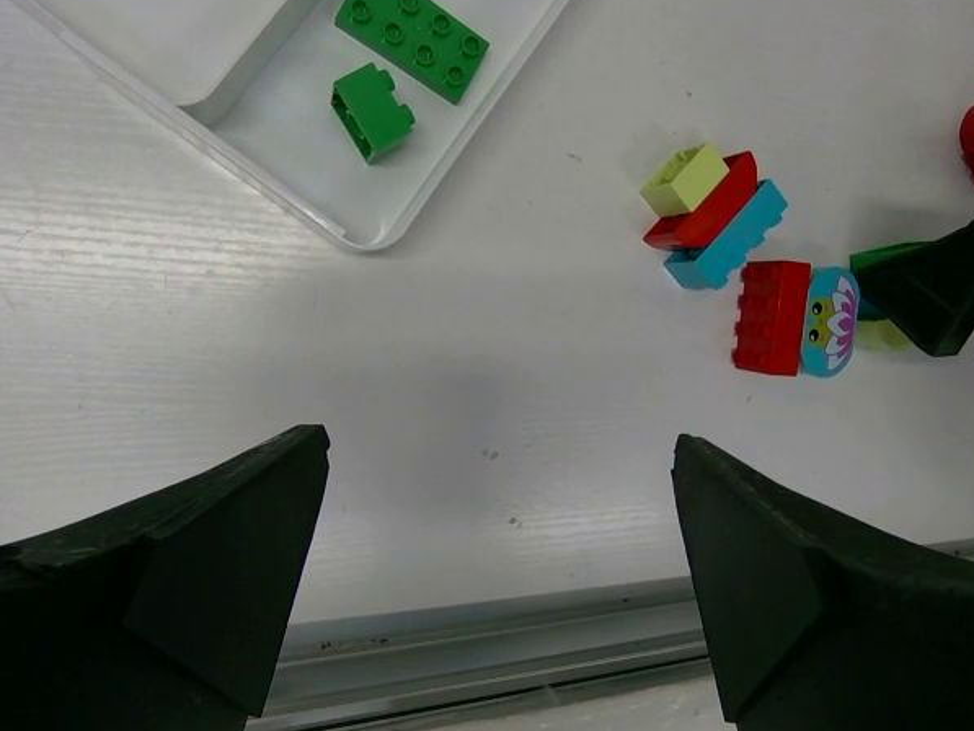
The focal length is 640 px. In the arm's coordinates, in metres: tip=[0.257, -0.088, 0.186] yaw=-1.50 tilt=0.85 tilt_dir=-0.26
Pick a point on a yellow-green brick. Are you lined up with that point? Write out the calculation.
Yellow-green brick: at (694, 172)
Where the gripper would land if lowered straight down: (387, 374)
Gap right in the picture ~ 0.148 m
Gap up in the picture ~ 0.101 m
Picture right, in the arm's axes = (cos(yaw), sin(yaw)) = (cos(-1.50), sin(-1.50)) = (0.071, -0.997)
Picture up, in the arm's axes = (-sin(yaw), cos(yaw)) = (0.997, 0.071)
Move = gap right * picture right + gap up * picture up = 0.148 * (0.071, -0.997) + 0.101 * (0.997, 0.071) = (0.111, -0.140) m
Goal = tip + move = (0.257, -0.088) + (0.111, -0.140) = (0.368, -0.228) m
Distance to move = sqrt(0.111**2 + (-0.140)**2) = 0.179 m
Lined up (within 0.02 m)? 0.179 >= 0.02, so no
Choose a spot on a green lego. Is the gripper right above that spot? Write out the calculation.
Green lego: at (385, 15)
Where the gripper would land if lowered straight down: (387, 374)
Gap right in the picture ~ -0.002 m
Gap up in the picture ~ 0.162 m
Picture right, in the arm's axes = (cos(yaw), sin(yaw)) = (cos(-1.50), sin(-1.50)) = (0.071, -0.997)
Picture up, in the arm's axes = (-sin(yaw), cos(yaw)) = (0.997, 0.071)
Move = gap right * picture right + gap up * picture up = -0.002 * (0.071, -0.997) + 0.162 * (0.997, 0.071) = (0.161, 0.013) m
Goal = tip + move = (0.257, -0.088) + (0.161, 0.013) = (0.418, -0.075) m
Distance to move = sqrt(0.161**2 + 0.013**2) = 0.162 m
Lined up (within 0.02 m)? 0.162 >= 0.02, so no
